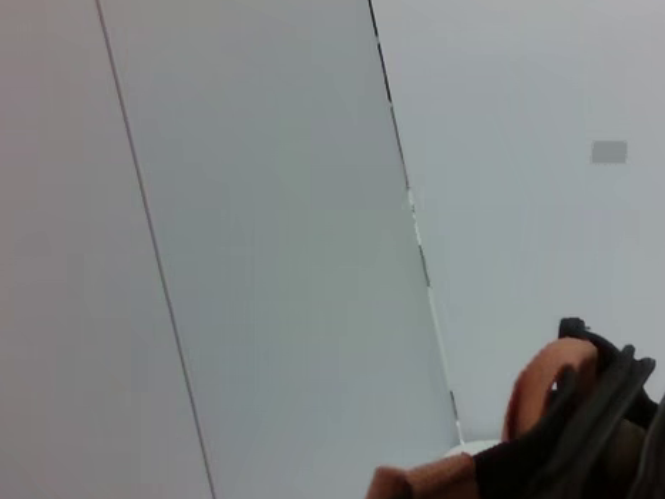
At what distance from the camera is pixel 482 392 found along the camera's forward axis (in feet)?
2.985

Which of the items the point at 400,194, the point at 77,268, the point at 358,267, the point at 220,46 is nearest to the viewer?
the point at 77,268

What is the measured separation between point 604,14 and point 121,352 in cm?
55.5

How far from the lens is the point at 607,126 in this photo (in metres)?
0.825

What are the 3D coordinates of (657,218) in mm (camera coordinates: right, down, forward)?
(297, -28, 814)

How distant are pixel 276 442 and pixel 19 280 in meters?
0.248

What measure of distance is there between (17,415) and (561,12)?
62.4cm

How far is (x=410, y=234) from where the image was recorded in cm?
90.9

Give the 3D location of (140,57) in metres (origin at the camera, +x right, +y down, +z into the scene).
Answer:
(-0.127, -0.127, 0.577)

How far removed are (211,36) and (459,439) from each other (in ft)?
1.643

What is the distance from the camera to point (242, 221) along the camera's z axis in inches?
25.39

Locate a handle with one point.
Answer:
(553,371)

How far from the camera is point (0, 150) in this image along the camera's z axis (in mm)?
461

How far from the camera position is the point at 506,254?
2.896 feet

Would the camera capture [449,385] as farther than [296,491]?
Yes

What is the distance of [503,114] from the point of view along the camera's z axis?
34.17 inches

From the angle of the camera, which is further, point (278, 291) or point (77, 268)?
point (278, 291)

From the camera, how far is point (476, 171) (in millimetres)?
887
